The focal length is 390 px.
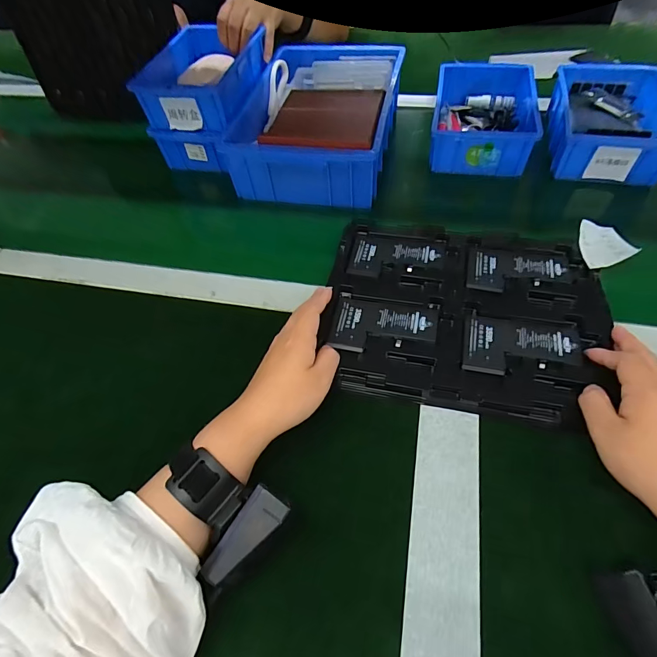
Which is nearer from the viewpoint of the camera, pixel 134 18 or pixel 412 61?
pixel 134 18

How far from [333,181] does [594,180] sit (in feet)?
1.145

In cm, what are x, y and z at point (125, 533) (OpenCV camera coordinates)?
(-12.3, 12.4, 23.4)

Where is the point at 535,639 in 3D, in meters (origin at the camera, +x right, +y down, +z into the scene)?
(0.136, 0.205, 0.255)

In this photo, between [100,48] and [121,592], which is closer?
[121,592]

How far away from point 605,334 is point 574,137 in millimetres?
279

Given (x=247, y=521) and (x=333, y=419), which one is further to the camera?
(x=333, y=419)

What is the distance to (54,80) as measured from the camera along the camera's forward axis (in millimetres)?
737

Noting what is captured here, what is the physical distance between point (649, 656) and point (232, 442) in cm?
29.1

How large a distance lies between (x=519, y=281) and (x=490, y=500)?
0.725 ft

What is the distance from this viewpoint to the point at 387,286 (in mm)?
413

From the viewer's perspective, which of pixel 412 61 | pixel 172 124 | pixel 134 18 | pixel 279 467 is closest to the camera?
pixel 279 467

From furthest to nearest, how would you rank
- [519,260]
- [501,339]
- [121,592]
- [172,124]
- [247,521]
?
1. [172,124]
2. [519,260]
3. [501,339]
4. [247,521]
5. [121,592]

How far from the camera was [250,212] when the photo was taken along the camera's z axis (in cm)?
66.2

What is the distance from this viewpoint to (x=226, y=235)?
2.342ft

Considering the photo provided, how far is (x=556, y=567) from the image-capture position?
27.2cm

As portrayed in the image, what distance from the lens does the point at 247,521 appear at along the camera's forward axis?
269 mm

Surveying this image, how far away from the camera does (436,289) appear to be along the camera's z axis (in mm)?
404

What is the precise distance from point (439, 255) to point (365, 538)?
296mm

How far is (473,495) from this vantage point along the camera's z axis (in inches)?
12.07

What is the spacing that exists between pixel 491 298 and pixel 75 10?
84.1 cm

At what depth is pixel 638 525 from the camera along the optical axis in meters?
0.266

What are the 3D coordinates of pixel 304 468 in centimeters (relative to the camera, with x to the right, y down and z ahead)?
(-2.0, 11.4, 31.6)
